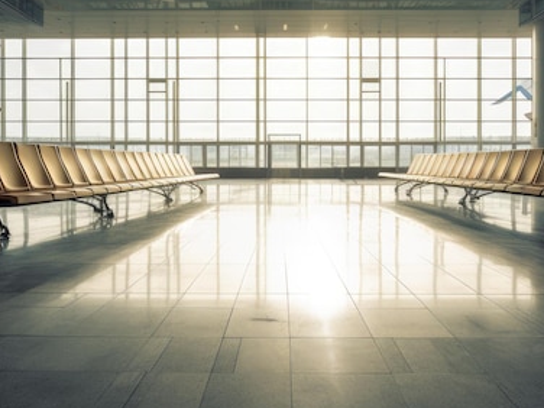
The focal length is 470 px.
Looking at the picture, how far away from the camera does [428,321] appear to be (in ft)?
7.68

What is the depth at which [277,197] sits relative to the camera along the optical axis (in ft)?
37.3

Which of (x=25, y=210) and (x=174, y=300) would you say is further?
(x=25, y=210)

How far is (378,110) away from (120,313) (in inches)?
835

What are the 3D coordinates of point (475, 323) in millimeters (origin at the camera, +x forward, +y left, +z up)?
(2313, -997, -584)

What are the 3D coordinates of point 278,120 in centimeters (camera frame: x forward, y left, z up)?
(2217, -32, 391)

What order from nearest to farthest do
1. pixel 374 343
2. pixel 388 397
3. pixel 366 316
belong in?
1. pixel 388 397
2. pixel 374 343
3. pixel 366 316

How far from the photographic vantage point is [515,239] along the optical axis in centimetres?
494

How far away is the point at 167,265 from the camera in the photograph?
3674 mm

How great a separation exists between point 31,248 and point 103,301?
226 centimetres

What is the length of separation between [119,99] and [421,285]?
21776mm

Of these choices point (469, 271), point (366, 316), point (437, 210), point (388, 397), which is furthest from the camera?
point (437, 210)

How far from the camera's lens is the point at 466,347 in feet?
6.57

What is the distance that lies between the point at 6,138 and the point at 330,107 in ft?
50.2

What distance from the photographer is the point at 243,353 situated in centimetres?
195

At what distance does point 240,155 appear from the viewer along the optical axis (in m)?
23.2

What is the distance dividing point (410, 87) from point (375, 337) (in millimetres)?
21795

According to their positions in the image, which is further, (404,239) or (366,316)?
(404,239)

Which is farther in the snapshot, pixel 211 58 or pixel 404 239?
pixel 211 58

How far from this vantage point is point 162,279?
3213mm

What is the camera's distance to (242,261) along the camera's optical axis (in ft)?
12.6

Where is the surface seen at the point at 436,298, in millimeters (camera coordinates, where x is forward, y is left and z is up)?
(2749, -957, -551)

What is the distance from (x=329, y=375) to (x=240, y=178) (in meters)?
21.9
